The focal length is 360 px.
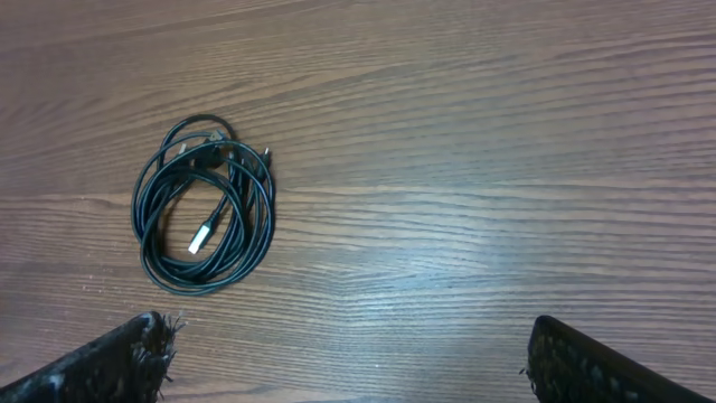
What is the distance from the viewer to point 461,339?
0.263 meters

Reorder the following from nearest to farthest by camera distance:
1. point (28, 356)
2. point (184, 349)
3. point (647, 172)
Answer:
point (647, 172), point (184, 349), point (28, 356)

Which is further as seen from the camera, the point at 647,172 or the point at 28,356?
the point at 28,356

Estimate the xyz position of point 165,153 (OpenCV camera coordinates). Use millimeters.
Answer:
(-196, -48, 373)

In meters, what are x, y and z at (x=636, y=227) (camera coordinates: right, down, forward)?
(0.203, 0.020, 0.259)

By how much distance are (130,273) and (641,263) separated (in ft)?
1.388

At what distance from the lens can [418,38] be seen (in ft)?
1.138

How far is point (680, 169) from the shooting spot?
0.263 meters

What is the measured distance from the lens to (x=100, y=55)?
0.443m

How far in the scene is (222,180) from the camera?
325 millimetres

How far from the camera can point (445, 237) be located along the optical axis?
28.6cm

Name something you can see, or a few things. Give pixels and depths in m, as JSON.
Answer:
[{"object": "plug", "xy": [204, 237], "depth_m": 0.329}]

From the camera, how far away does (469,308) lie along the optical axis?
0.267m

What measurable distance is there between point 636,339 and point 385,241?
0.182 m

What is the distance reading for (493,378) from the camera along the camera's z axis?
0.823 feet

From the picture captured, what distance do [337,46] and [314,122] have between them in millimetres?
87

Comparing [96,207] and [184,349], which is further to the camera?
[96,207]
